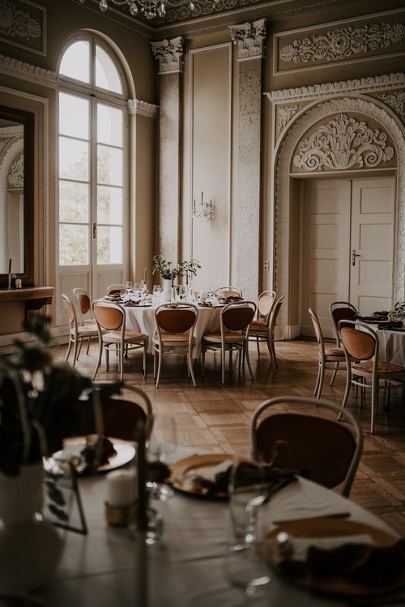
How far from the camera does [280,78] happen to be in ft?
29.4

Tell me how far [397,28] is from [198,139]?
326cm

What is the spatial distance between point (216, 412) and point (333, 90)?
17.2 feet

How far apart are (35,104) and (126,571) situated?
25.2 ft

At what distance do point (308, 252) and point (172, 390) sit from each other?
415cm

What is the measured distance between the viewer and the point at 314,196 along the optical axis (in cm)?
927

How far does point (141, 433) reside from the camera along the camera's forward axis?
3.84ft

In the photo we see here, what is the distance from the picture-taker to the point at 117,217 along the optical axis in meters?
9.78

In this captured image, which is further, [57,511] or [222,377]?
[222,377]

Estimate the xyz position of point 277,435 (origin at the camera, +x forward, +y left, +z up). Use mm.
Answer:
(2176, -262, -460)

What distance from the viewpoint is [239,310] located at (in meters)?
6.28

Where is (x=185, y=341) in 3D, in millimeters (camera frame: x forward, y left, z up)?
(6359, 178, -385)

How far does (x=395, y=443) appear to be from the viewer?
4480 millimetres

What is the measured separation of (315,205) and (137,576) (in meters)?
8.47

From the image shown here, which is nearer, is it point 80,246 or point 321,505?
point 321,505

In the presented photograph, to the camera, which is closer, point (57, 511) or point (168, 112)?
point (57, 511)

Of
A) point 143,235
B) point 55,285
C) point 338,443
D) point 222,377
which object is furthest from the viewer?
point 143,235

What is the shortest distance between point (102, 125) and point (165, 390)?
5.04m

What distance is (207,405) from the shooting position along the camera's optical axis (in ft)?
18.2

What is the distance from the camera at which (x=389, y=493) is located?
3.58 m

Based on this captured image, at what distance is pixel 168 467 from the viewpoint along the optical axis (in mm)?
1723

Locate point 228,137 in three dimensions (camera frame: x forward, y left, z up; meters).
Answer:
(9.45, -0.39, 2.53)

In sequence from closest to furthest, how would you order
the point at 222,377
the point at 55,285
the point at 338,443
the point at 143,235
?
the point at 338,443, the point at 222,377, the point at 55,285, the point at 143,235
